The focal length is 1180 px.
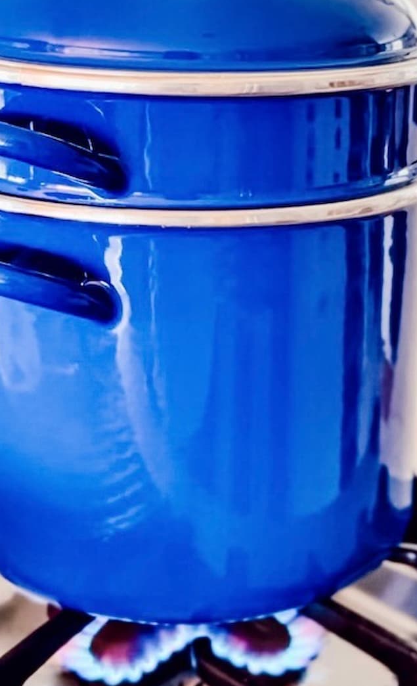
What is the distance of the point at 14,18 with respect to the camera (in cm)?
42

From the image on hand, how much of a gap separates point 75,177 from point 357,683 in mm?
254

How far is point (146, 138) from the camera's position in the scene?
39cm

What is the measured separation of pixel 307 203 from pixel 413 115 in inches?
2.7

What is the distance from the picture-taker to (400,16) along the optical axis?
0.44 m

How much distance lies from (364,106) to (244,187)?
0.06 metres

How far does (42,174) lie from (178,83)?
61 millimetres

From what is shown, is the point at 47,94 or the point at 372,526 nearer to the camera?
the point at 47,94

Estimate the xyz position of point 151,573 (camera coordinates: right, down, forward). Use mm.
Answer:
(-21, 86, 439)

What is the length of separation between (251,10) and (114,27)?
0.16 ft

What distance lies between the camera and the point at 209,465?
1.40 feet

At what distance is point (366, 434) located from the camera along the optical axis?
0.46 meters

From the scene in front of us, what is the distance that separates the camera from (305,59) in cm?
40

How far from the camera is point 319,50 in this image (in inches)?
15.9

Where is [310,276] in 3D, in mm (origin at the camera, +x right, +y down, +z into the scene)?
(37, -24, 421)

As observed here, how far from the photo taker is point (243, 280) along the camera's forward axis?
0.41m

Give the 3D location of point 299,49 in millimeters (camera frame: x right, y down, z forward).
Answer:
(31, -100, 399)

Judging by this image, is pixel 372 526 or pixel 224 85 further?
pixel 372 526

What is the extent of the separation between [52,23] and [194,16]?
5 centimetres

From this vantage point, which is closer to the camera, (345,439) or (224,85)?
(224,85)

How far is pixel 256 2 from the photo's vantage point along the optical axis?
0.41 metres
